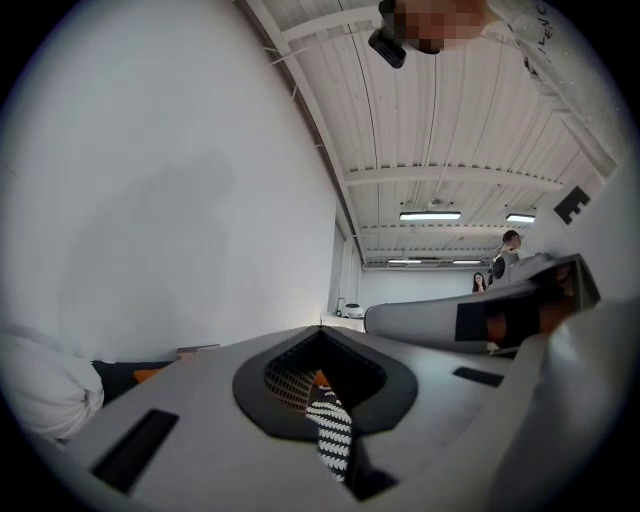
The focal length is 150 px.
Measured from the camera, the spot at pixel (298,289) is 118.2 centimetres away.
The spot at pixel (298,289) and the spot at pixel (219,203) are 84.0 centimetres apart.
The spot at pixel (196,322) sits 44.3 centimetres from the camera.
